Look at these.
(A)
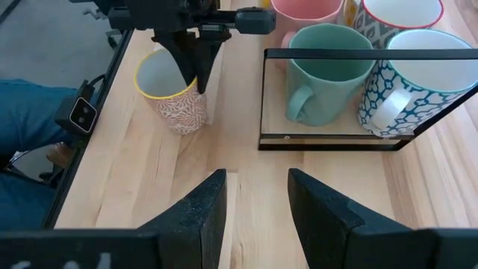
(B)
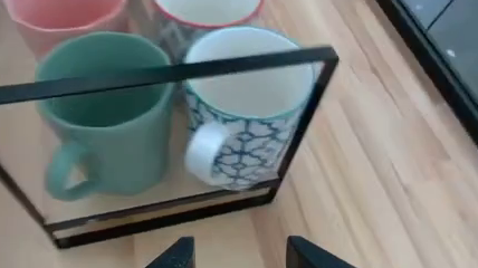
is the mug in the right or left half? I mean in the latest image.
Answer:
Left
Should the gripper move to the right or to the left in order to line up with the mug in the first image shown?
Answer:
Right
